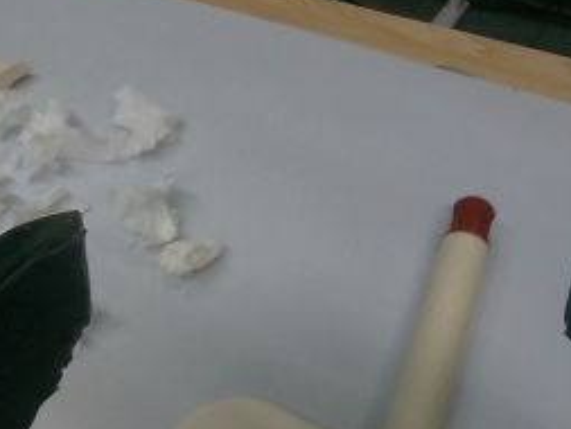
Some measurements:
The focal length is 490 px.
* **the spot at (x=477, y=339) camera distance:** 23.1cm
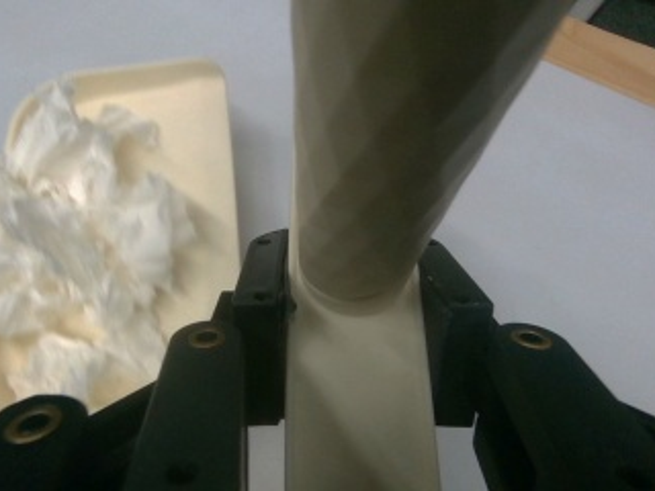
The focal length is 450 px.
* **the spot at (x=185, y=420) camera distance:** 5.6cm
